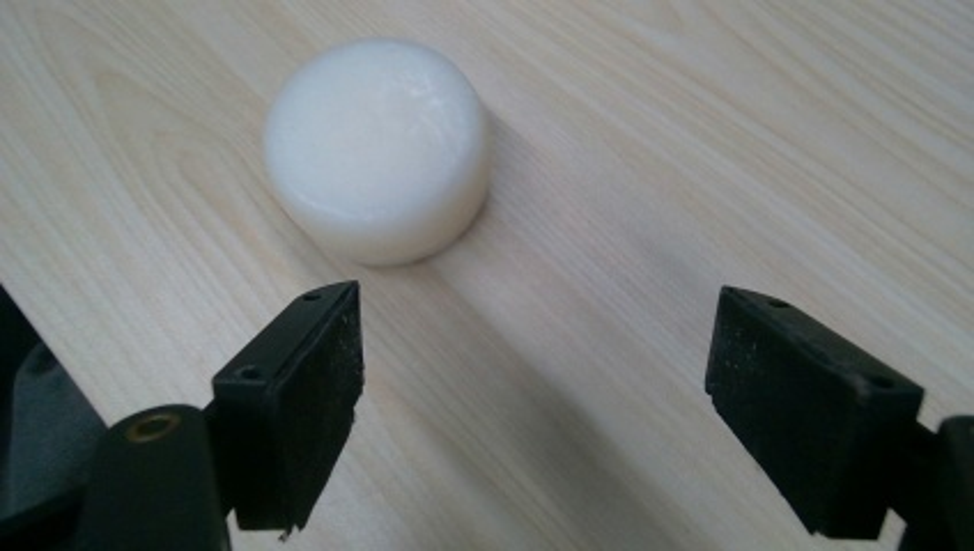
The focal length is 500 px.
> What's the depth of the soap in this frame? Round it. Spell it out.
Fourteen centimetres
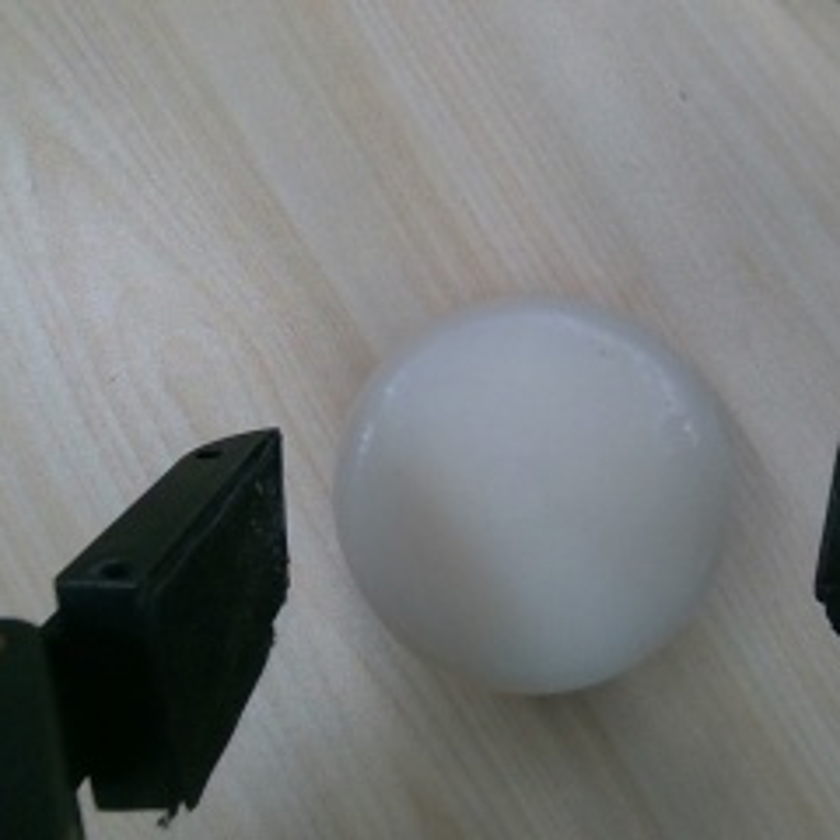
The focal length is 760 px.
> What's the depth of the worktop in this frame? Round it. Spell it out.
Sixteen centimetres
